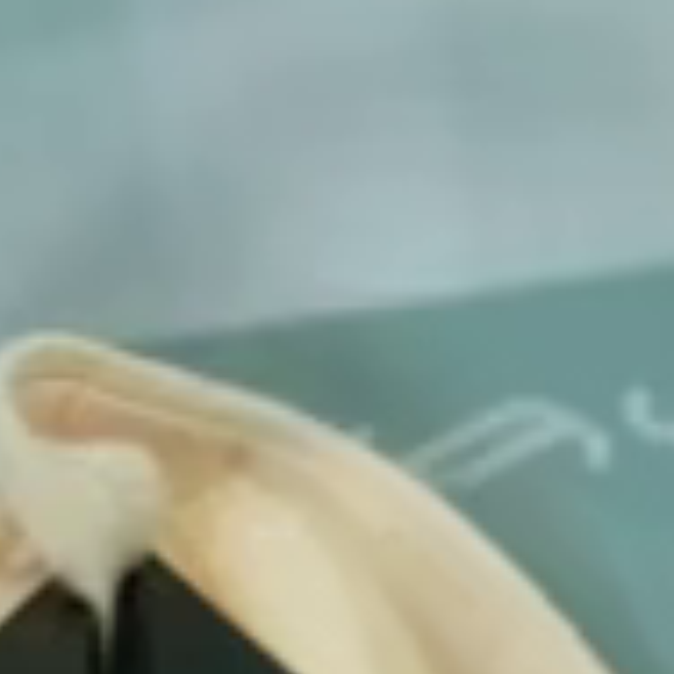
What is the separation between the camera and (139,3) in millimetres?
214

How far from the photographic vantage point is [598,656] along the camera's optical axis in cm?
21.7

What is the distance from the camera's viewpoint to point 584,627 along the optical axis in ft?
0.710

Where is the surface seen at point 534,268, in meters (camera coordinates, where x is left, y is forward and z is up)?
(-0.024, 0.210, 0.009)

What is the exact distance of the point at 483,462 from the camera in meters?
0.216

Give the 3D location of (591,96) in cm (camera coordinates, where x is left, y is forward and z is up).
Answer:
(-3.1, 20.5, 2.9)

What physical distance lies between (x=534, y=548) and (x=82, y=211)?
0.074 m

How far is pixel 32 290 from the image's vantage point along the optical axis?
224 mm

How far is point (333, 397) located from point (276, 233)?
0.90 inches

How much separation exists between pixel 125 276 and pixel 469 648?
66 mm

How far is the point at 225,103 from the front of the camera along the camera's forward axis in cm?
21.4

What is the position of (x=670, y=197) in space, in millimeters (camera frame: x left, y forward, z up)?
(-40, 206, 17)

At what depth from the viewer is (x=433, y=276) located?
21.3 centimetres

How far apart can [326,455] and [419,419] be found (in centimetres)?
1.4

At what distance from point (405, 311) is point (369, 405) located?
0.013 m

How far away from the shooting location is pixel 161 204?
21.8cm

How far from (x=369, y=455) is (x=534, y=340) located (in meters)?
0.025

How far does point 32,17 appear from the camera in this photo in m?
0.217
